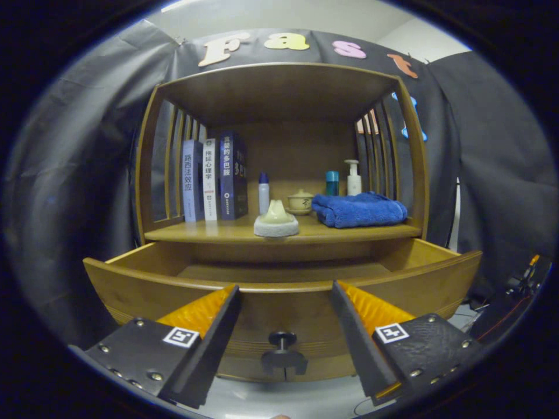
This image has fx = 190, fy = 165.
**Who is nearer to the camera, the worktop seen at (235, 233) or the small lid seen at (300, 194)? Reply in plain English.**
Comparing the worktop seen at (235, 233) with the small lid seen at (300, 194), the nearer to the camera is the worktop.

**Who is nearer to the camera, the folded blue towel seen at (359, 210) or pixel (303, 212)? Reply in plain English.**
Comparing the folded blue towel seen at (359, 210) with pixel (303, 212), the nearer to the camera is the folded blue towel seen at (359, 210).

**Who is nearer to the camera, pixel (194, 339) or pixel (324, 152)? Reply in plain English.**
Comparing pixel (194, 339) with pixel (324, 152), the nearer to the camera is pixel (194, 339).

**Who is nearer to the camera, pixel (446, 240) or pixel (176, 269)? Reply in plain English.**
Comparing pixel (446, 240) with pixel (176, 269), the nearer to the camera is pixel (176, 269).

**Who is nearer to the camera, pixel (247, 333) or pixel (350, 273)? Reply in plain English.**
Comparing pixel (247, 333) with pixel (350, 273), the nearer to the camera is pixel (247, 333).

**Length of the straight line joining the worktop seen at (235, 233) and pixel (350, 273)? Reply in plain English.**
The real-world distance between the worktop seen at (235, 233) and pixel (350, 273) is approximately 264 mm.

